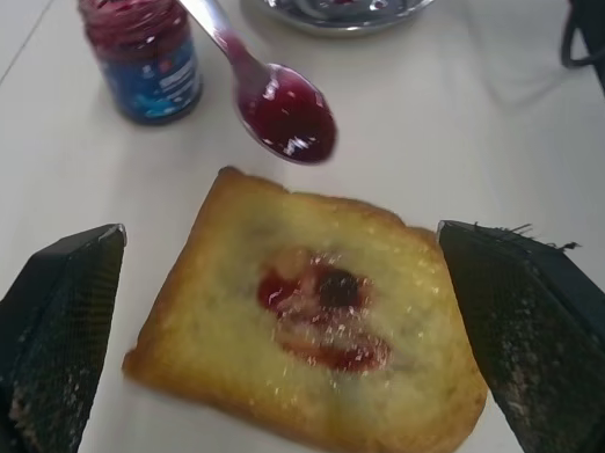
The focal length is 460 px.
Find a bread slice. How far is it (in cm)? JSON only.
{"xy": [310, 363], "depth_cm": 18.0}
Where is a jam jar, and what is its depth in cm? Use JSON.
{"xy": [141, 50], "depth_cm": 24.2}
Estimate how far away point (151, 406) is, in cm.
20.5
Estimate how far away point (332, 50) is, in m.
0.319
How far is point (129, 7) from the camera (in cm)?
22.8
